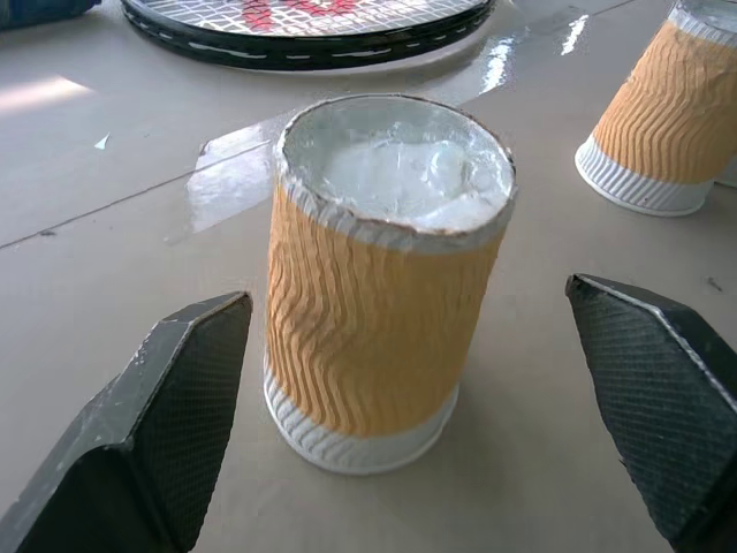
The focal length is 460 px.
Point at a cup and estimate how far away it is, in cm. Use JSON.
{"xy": [380, 278], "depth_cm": 9.1}
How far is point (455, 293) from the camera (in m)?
0.10
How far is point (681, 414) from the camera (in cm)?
6.6
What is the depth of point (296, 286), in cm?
10.3
